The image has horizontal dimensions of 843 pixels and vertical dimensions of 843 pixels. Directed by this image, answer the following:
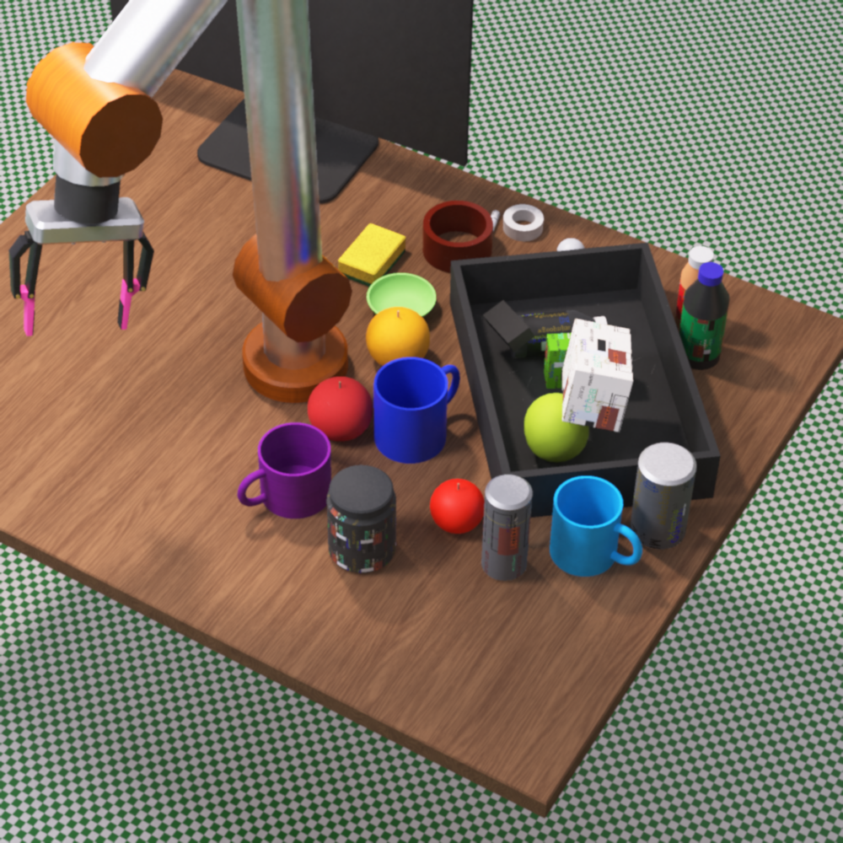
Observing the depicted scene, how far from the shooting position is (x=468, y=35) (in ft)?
8.651

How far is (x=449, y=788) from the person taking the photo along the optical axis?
3.161 metres

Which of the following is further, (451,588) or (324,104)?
(324,104)

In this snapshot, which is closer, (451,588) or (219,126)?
(451,588)

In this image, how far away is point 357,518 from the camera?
92.11 inches

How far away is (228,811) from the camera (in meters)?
3.128

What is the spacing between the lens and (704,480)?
2.474m

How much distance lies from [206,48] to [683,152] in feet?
5.158

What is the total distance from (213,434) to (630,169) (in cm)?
182.4

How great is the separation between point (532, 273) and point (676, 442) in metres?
0.311

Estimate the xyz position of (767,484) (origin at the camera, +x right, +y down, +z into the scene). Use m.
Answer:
(0.600, 0.109, 3.594)

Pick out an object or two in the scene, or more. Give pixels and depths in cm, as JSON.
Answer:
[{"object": "jar", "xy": [362, 518], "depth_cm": 234.0}]

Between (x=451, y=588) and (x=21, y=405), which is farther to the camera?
(x=21, y=405)

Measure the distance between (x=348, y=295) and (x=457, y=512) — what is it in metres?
0.313

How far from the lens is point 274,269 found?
8.108 feet

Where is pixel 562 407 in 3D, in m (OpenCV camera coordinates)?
(0.168, -0.017, 2.471)

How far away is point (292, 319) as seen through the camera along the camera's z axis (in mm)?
2489

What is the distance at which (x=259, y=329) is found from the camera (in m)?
2.639
